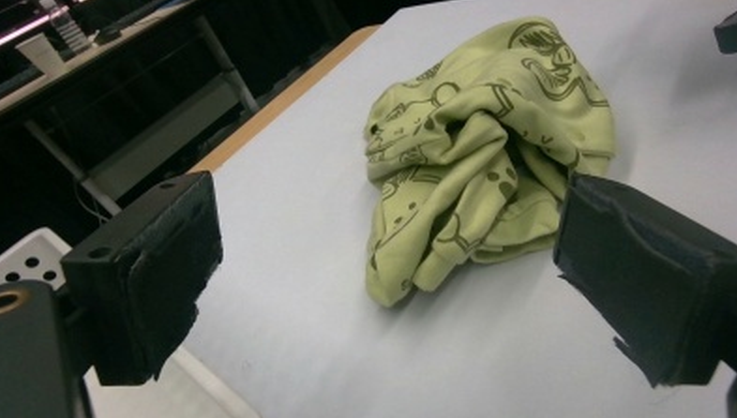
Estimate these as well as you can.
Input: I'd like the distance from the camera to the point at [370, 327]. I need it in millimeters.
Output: 230 mm
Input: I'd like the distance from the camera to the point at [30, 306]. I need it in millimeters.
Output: 59 mm
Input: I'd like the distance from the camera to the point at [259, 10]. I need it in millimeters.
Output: 2186 mm
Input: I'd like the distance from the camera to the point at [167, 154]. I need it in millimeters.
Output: 1768 mm
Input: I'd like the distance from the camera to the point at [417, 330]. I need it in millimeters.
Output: 218 mm
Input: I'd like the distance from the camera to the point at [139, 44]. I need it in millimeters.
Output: 1131 mm
